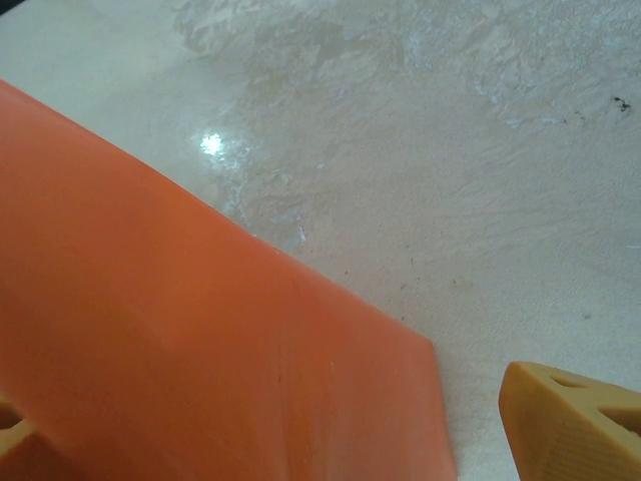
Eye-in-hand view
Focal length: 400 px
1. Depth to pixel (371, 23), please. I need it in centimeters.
26.6 cm.
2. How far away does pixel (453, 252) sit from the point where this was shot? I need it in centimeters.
21.2 cm.
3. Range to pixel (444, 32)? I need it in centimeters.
24.2 cm.
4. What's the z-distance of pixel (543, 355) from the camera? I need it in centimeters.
18.5 cm.
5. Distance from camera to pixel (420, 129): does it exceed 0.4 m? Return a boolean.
False
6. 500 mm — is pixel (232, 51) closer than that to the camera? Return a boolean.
True
